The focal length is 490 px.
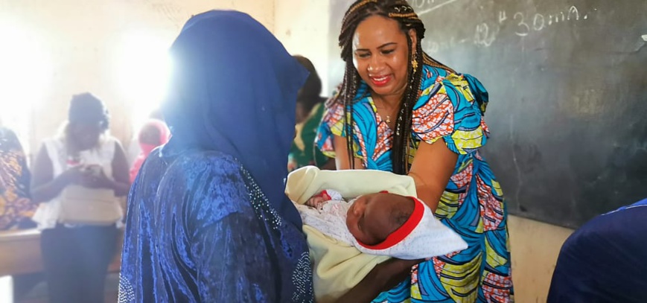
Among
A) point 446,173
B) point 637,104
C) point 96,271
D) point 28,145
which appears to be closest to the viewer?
point 446,173

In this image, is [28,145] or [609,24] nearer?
[609,24]

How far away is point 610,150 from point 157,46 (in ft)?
16.4

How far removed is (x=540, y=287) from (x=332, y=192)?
144 cm

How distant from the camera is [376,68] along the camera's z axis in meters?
1.57

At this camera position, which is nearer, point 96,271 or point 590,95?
point 590,95

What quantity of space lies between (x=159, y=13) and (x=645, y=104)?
5221 mm

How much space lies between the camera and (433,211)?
4.73ft

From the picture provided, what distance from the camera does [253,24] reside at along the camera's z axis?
1.02 metres

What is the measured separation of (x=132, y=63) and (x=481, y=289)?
4.95 m

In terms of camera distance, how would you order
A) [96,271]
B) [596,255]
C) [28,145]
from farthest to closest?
[28,145] → [96,271] → [596,255]

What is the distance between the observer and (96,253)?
3.33 metres

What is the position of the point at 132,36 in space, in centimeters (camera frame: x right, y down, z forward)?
(-217, -130, 557)

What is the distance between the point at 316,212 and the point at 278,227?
27 centimetres

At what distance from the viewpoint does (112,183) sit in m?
3.22

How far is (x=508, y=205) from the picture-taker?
2447mm

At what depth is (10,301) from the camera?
3.97 meters

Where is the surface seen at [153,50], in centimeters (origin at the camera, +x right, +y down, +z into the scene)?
(-196, -117, 568)

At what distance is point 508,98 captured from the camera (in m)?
2.37

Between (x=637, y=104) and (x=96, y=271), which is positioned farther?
(x=96, y=271)

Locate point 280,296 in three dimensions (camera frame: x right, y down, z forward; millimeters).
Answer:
(-91, 305, 1029)

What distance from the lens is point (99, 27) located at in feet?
17.8

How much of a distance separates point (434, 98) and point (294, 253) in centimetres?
69
